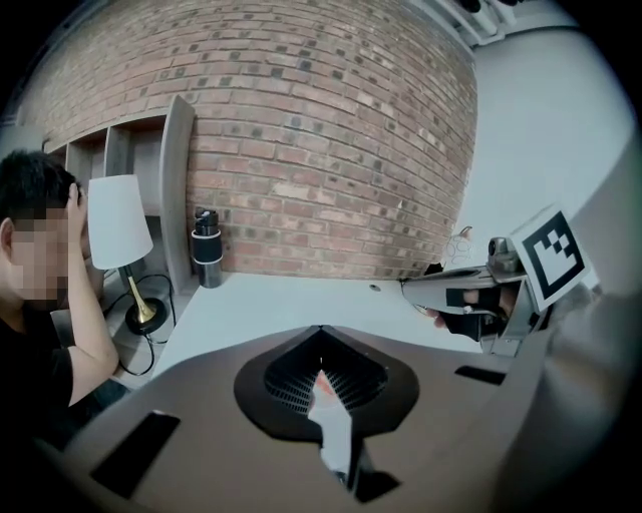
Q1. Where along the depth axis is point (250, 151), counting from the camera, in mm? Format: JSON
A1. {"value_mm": 403}

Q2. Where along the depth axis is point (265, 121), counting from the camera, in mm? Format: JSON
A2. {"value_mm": 372}

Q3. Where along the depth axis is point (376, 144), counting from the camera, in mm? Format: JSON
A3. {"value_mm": 480}

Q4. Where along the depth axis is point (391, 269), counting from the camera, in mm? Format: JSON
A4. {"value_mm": 760}

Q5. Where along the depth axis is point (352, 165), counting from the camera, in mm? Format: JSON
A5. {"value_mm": 498}

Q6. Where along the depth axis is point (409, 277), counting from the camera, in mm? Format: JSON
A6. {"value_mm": 834}

